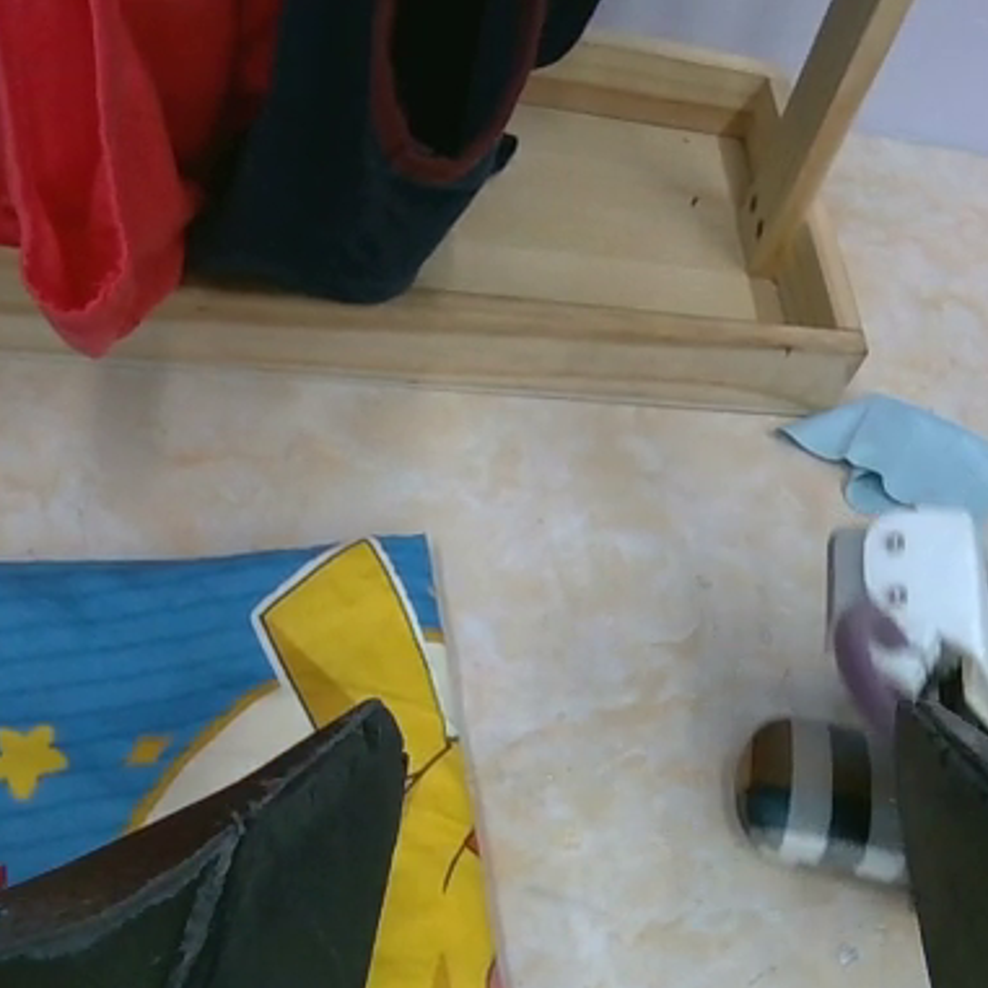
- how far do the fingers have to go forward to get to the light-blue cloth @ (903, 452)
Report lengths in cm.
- 33.1 centimeters
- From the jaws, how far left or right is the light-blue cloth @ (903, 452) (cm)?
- 13.6 centimeters to the right
